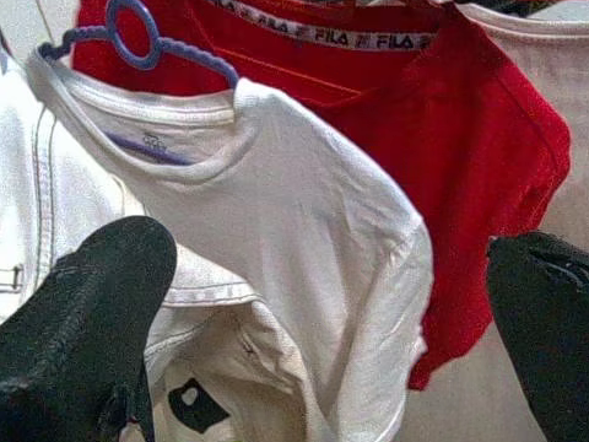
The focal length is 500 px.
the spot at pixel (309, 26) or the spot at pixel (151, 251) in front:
the spot at pixel (151, 251)
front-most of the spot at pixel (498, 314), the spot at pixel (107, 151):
the spot at pixel (498, 314)
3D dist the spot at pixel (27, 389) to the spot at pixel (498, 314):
8.3 cm
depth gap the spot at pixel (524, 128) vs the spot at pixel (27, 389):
21.4 cm
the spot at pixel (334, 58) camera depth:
31.2 cm
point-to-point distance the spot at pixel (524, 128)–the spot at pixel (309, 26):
14.0 cm
